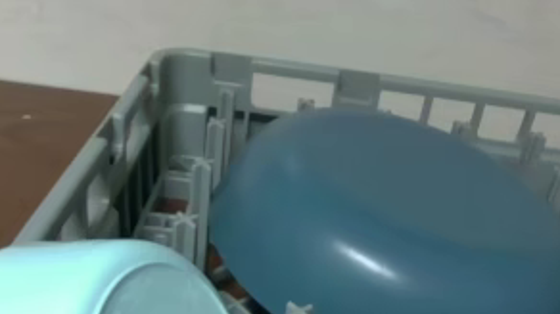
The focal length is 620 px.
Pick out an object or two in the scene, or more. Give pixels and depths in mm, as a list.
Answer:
- blue plate [397, 249]: 262 mm

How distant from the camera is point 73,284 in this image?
0.561 feet

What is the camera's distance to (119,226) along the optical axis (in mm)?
358

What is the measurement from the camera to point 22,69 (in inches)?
24.20

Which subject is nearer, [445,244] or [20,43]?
[445,244]

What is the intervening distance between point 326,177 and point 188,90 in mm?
201

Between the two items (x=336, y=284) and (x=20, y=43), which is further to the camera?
(x=20, y=43)

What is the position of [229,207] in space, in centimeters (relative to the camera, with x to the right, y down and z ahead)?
(-2.5, 2.5, 30.5)

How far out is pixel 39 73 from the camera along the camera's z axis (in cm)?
61.6

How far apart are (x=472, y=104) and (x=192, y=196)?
0.235 meters

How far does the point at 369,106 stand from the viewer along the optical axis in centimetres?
46.4

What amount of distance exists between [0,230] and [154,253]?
249 millimetres

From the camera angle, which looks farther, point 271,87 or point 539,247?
point 271,87

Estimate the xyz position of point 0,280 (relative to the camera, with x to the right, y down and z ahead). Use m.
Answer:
(-0.081, 0.036, 0.179)

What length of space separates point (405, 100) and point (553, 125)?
0.125 m

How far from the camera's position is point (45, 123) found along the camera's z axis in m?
0.547

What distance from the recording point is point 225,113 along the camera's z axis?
1.550ft

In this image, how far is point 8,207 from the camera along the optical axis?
1.396ft
